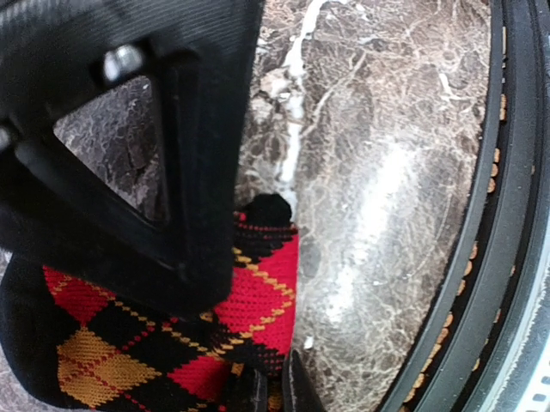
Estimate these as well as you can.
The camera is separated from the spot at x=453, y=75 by 4.6 inches.
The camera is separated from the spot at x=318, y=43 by 4.7 inches.
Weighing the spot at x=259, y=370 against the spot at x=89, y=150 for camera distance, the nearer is the spot at x=259, y=370.
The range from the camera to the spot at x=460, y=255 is 4.2 inches.
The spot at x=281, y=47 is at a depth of 4.6 inches.
